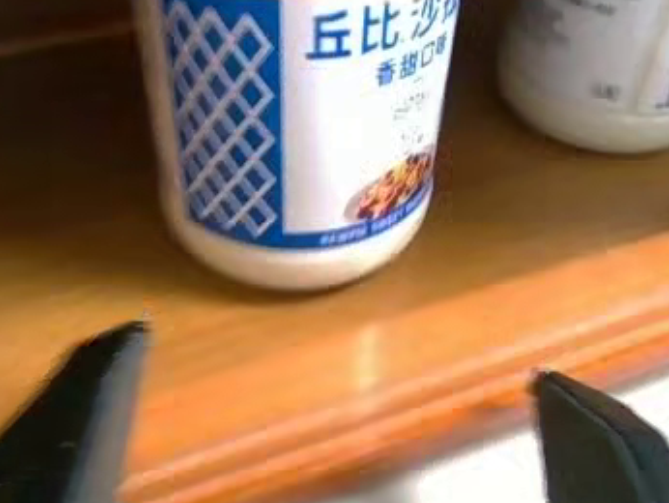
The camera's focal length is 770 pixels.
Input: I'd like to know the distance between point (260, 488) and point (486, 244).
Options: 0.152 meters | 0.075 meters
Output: 0.075 meters
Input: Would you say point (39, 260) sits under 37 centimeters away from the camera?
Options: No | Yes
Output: Yes
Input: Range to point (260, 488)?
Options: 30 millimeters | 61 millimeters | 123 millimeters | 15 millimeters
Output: 123 millimeters
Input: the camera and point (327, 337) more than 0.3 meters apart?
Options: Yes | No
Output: No
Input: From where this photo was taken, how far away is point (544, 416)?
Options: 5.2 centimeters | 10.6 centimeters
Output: 10.6 centimeters
